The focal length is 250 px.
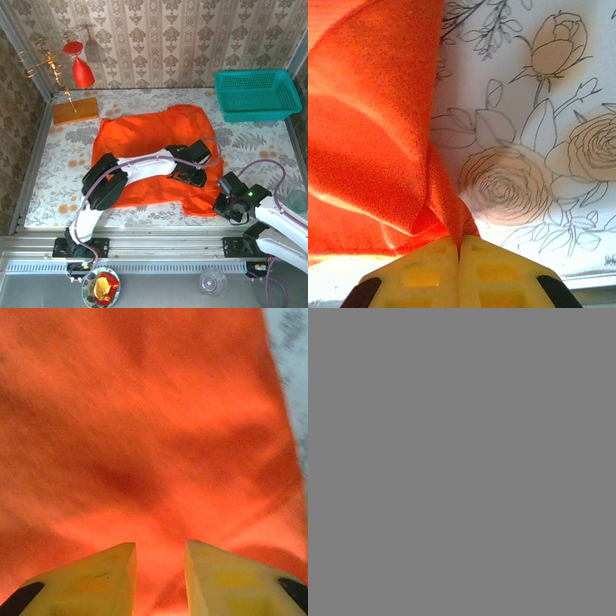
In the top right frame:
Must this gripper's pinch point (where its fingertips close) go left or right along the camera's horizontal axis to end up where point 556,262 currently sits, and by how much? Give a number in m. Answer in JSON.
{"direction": "right", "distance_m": 0.044}

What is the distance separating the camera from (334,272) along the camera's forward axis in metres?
0.160

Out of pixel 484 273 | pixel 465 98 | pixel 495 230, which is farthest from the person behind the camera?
pixel 495 230

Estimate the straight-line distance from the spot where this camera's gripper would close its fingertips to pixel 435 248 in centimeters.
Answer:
1.6

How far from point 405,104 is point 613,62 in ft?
0.226

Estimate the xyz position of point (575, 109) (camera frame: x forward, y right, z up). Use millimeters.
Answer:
(87, 39, 15)

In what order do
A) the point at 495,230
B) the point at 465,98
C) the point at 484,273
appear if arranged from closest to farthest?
the point at 484,273, the point at 465,98, the point at 495,230

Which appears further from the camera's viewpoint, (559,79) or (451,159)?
(451,159)

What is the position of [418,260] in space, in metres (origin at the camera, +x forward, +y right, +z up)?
(0.072, -0.013, -0.031)

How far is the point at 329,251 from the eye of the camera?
13.9 cm

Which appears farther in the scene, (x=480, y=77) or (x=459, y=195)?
(x=459, y=195)

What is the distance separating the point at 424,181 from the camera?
9.6 centimetres

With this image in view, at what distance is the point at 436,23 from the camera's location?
0.271 ft

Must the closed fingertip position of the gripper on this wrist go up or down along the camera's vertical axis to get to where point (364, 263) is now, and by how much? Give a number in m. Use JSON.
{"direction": "down", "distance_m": 0.031}

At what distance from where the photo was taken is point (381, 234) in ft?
0.409

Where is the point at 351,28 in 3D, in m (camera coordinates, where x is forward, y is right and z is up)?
(0.085, -0.039, 0.044)

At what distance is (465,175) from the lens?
0.107 m

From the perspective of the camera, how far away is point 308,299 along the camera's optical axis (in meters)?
0.182

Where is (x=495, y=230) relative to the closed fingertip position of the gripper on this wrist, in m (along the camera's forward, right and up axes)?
(0.022, 0.017, 0.000)

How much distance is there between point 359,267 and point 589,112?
0.492ft

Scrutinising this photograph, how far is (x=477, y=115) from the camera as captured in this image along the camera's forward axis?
0.096 meters

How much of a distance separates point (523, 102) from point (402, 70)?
0.145 feet

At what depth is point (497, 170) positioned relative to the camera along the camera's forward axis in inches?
4.05

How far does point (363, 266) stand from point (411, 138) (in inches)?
4.01

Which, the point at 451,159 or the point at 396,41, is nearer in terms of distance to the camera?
the point at 396,41

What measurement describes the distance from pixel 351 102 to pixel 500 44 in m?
0.059

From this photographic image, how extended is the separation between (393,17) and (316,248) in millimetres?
130
